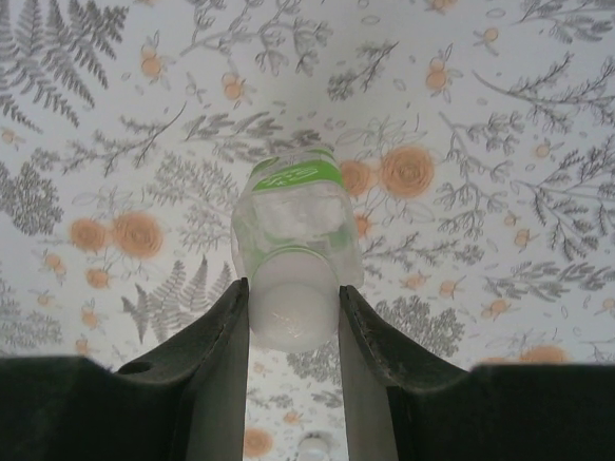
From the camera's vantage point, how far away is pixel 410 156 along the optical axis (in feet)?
0.994

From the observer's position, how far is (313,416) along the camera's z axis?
0.396m

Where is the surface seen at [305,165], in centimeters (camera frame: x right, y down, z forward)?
(-0.1, -3.0, 19.4)

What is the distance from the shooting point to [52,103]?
0.969 ft

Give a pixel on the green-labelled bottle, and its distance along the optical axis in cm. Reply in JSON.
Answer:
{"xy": [298, 203], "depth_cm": 17.5}

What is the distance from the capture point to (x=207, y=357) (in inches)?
3.15

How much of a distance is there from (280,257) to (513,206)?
24.0 cm

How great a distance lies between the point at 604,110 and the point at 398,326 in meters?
0.220

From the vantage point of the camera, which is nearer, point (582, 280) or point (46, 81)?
point (46, 81)

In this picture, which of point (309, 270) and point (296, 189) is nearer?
point (309, 270)

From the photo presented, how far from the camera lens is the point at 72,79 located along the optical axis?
0.949 ft

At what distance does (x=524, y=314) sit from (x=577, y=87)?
18.1 centimetres

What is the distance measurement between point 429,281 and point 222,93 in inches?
8.51

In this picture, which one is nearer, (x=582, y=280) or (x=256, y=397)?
(x=582, y=280)

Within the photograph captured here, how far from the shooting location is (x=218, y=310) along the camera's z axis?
0.111m

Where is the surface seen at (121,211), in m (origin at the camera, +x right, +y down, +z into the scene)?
(-0.146, -0.015, 0.324)

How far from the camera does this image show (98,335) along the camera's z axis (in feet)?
1.209

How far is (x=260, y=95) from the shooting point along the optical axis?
0.290 m
